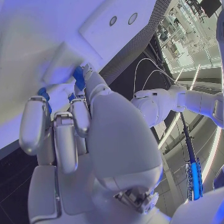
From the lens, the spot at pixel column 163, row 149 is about 2674 millimeters away.
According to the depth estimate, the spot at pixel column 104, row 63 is 204 millimeters from the camera.
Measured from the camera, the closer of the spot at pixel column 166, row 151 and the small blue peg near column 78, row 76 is the small blue peg near column 78, row 76.
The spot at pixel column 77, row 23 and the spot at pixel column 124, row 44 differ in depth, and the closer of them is the spot at pixel column 77, row 23.
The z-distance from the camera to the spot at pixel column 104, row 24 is 82 millimeters.
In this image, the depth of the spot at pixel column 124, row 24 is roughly 110 millimeters.
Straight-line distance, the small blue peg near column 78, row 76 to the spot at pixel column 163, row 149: 3399 millimeters.
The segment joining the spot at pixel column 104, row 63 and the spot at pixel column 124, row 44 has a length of 70 millimeters.
